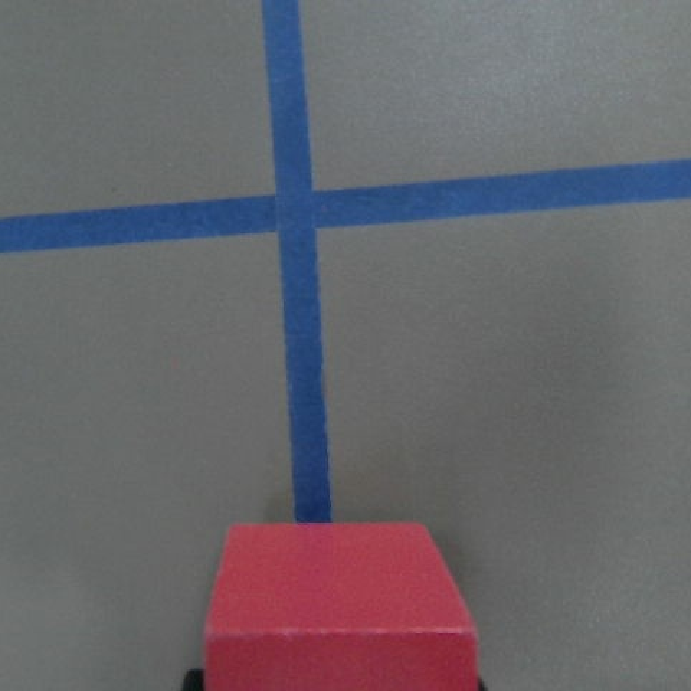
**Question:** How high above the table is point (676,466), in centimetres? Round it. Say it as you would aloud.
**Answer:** Zero centimetres

